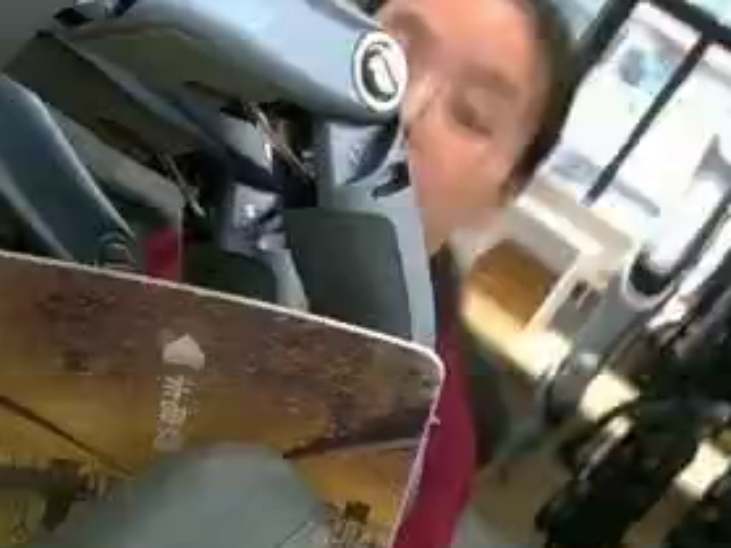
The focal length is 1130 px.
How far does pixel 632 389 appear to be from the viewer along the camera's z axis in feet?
6.694

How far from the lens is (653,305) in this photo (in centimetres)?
188.7

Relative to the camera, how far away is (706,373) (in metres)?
1.914

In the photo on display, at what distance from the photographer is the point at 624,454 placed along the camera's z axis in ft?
6.432

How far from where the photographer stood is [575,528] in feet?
6.582

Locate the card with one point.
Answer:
(98, 365)

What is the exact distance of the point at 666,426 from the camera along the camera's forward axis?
1942 millimetres

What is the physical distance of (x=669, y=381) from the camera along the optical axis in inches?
78.36
